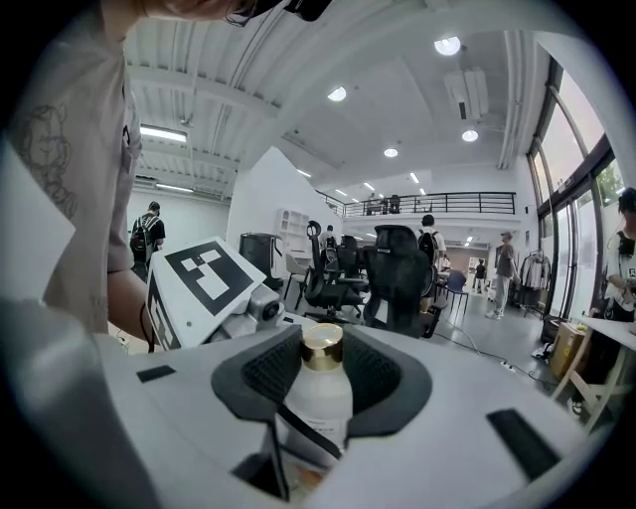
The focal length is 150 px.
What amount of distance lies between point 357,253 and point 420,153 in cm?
587.4

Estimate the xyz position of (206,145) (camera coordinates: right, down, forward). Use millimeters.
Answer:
(-2168, -2021, 2057)

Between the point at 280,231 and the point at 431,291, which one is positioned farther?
the point at 280,231

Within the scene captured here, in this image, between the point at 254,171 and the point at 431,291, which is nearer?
the point at 431,291

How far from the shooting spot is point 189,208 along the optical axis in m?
3.833

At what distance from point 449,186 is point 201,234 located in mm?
9005

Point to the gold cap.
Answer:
(322, 347)

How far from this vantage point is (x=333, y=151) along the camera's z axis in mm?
5912

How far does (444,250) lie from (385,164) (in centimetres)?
568.6

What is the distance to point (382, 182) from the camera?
651.1cm

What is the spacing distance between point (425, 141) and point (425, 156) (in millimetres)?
678

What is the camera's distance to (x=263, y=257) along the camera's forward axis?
8.465 feet

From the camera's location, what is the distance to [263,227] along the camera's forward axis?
343.0 cm

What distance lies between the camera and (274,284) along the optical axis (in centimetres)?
277.9

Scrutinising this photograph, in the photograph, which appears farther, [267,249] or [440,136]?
[440,136]

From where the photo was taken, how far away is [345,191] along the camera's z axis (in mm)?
7425

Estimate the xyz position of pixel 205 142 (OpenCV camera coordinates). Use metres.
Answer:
(-2.114, -2.008, 1.960)

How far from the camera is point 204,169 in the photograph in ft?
9.873
